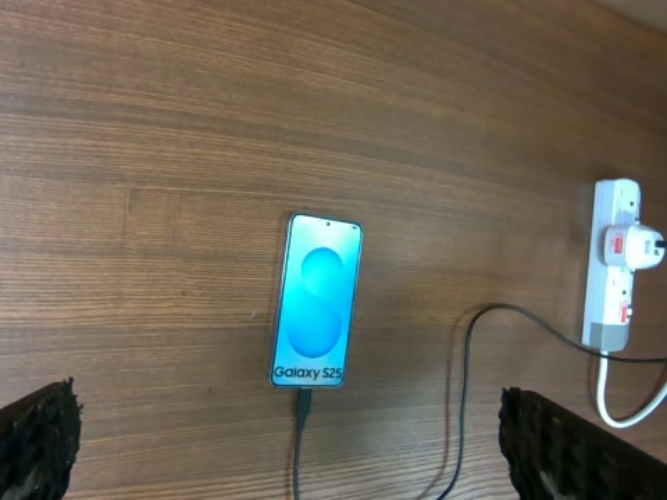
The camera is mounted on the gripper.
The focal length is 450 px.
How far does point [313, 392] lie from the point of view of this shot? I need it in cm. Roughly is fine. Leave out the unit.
40

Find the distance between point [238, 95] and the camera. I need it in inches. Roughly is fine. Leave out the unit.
14

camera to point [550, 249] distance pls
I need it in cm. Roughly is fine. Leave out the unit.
54

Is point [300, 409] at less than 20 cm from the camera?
No.

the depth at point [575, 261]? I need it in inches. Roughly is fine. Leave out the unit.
22

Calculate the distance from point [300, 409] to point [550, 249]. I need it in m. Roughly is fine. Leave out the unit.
0.35

